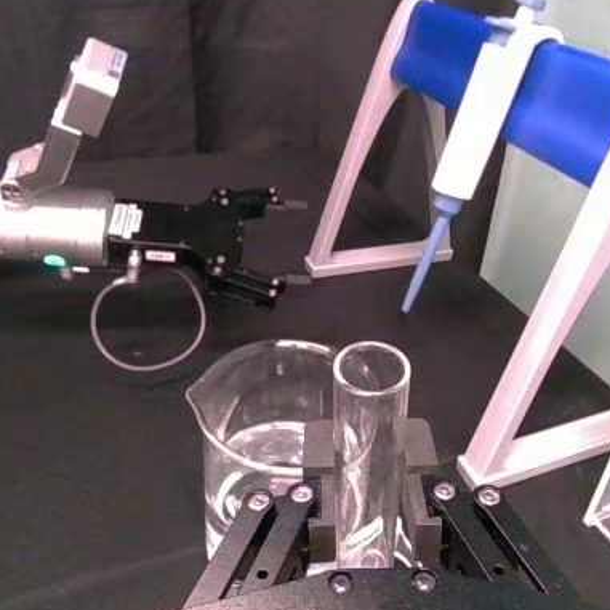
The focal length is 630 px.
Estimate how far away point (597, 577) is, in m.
0.371
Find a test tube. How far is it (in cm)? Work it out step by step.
Location: (372, 369)
Edges: (335, 454), (404, 454)
Size in the image = 404 - 335 = 69 px
True size ≈ 1.5 cm
Depth = focal length · true size / size in the image = 630 · 1.5 / 69 = 13.7 cm
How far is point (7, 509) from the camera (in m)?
0.381
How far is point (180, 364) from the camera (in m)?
0.505
